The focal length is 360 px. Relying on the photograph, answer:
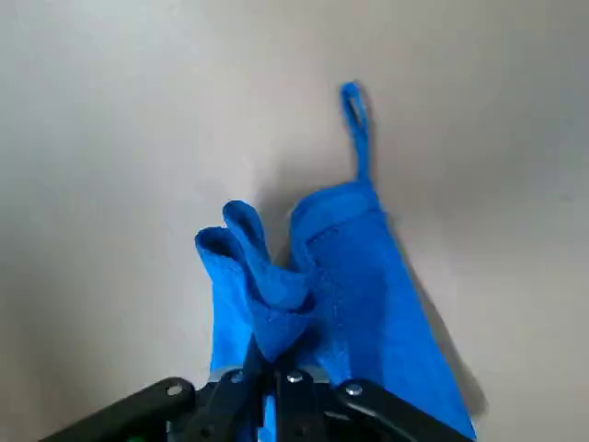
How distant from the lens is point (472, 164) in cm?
16.1

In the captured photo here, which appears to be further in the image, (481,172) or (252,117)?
(252,117)

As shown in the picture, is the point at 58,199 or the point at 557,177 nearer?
the point at 557,177

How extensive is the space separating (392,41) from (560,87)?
72mm

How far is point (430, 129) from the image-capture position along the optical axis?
0.163 meters

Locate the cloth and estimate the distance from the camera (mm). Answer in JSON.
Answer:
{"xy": [317, 275], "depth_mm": 163}

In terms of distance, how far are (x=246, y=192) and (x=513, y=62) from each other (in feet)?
0.450

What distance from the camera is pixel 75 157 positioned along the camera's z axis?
0.225 metres

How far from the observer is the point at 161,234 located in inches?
8.60

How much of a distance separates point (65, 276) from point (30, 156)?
3.35 inches

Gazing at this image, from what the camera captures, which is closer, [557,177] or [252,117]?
[557,177]

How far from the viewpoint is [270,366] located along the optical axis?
13.1 cm

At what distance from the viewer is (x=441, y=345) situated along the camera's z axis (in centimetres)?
18.3

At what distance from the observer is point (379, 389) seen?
10.3cm

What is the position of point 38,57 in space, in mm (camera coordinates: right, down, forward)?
(-158, -101, 217)

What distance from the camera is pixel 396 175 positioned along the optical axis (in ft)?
0.561

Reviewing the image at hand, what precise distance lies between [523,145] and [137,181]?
0.670ft

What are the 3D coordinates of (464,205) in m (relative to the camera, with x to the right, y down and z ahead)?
(0.079, -0.008, 0.166)
